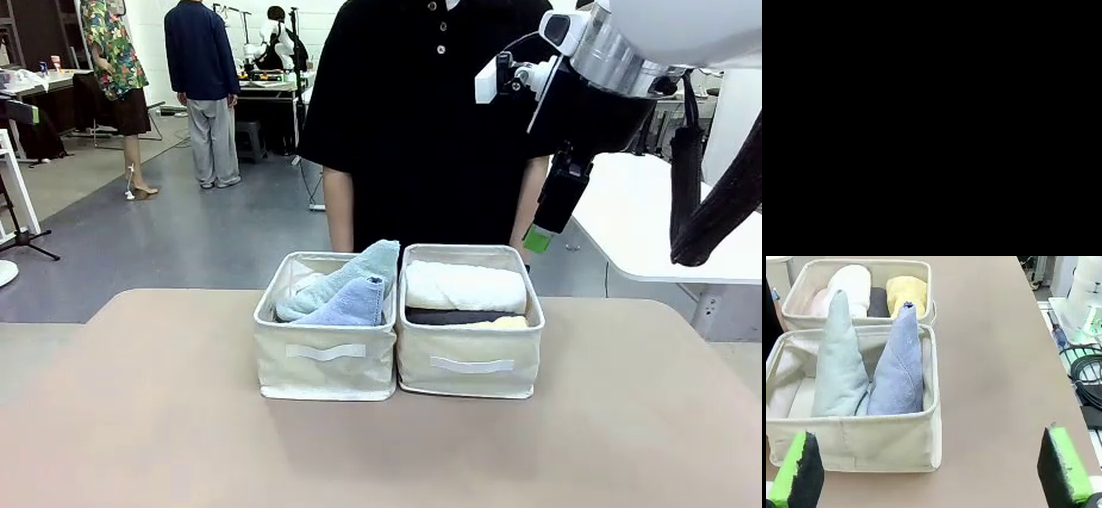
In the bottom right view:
From where this photo was taken, how far away is point (795, 401)? Give it in cm. Tell me briefly.
From the lens, point (795, 401) is about 72 cm away.

How far is point (1013, 392) from point (879, 418)? Give it in cm. Use a full sentence.
Point (879, 418) lies at a distance from point (1013, 392) of about 32 cm.

Is it point (814, 290) or point (879, 418) that's closer to the camera? Use a full sentence.
When point (814, 290) and point (879, 418) are compared by distance to the camera, the closer is point (879, 418).

